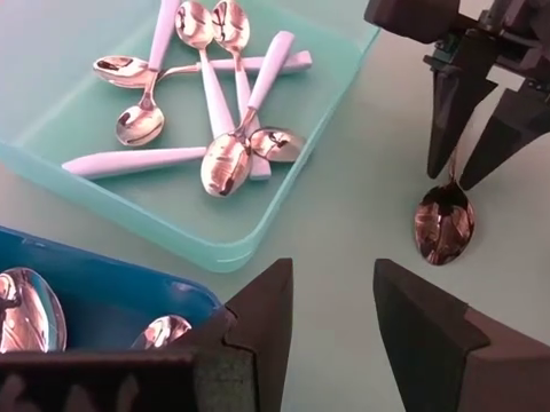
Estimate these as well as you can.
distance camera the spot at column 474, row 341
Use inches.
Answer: 2.3
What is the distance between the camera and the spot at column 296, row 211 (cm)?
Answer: 24.1
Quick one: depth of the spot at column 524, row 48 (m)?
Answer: 0.194
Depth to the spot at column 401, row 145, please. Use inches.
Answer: 10.7
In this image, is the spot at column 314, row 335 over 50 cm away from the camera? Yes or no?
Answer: No
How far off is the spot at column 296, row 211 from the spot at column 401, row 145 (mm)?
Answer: 99
